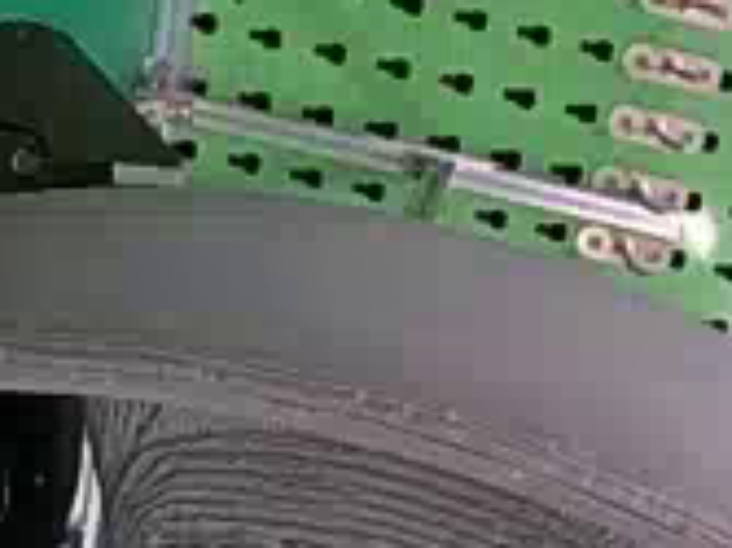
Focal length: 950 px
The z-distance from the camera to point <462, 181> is seventy-one centimetres.
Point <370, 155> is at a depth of seventy-one centimetres.
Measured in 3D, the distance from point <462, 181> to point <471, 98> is six centimetres.
